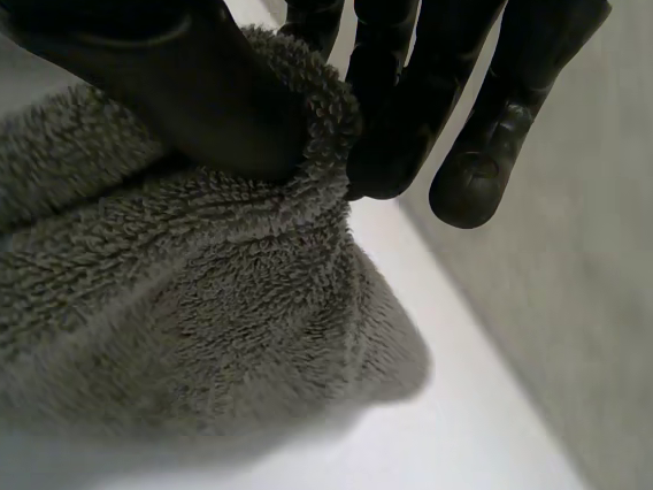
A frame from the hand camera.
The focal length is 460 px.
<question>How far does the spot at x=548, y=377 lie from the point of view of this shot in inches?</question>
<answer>23.7 inches.</answer>
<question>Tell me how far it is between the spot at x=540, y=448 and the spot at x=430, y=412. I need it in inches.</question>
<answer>9.1 inches or so.</answer>
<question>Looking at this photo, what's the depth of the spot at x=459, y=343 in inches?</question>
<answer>About 20.0 inches from the camera.</answer>
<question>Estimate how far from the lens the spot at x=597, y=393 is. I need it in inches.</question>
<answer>Close to 22.7 inches.</answer>
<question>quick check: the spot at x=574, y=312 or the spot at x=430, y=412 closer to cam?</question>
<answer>the spot at x=430, y=412</answer>
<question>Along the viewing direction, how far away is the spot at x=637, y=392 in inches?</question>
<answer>Approximately 21.9 inches.</answer>
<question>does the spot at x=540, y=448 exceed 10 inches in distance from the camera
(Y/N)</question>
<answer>Y</answer>
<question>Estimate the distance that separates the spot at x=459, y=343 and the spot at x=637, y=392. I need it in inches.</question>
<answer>It comes to 9.7 inches.</answer>
